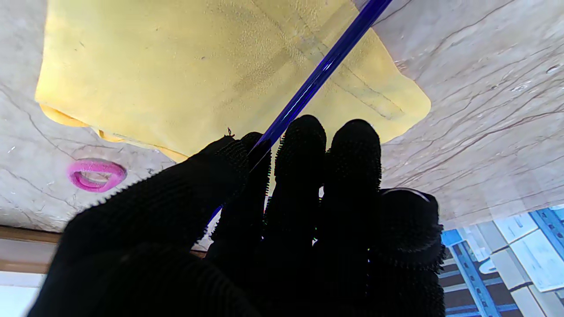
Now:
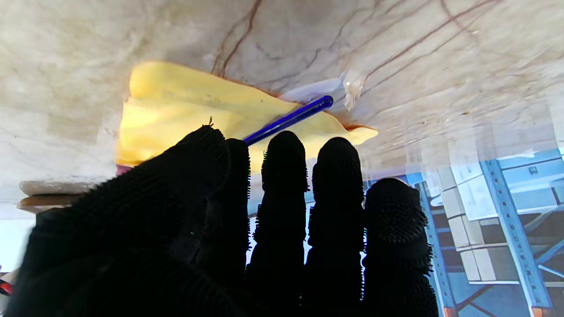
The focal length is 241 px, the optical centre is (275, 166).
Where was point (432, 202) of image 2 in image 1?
[482, 268]
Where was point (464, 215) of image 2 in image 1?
[531, 284]
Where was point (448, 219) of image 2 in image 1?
[510, 291]
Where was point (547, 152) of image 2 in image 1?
out of view
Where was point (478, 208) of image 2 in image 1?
[548, 274]
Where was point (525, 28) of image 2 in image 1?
out of view
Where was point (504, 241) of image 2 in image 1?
out of view
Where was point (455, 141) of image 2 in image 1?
[517, 154]
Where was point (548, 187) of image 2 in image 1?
out of view
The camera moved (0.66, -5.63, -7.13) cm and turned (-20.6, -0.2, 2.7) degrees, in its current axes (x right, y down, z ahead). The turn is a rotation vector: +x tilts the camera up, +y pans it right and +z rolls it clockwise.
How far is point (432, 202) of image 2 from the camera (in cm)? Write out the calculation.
Same point in image 1: (482, 268)
Lens distortion: small
Corrected for the turn = (482, 268) rotated by (20.6, 0.2, -2.7) degrees = (471, 167)
Parallax in x = 471 − 432 = 39 px
Pixels from centre = 471 − 275 = 196 px
Depth = (focal length × move right − pixels from centre × move ahead) / parallax = (241 × 0.66 − 196 × (-7.13)) / 39 = (159.06 − (-1397.48)) / 39 = 1556.54 / 39 = 39.9 cm
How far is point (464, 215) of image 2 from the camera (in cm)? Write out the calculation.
Same point in image 1: (531, 284)
Lens distortion: too large to triangulate
Estimated depth ≈ 36.4 cm
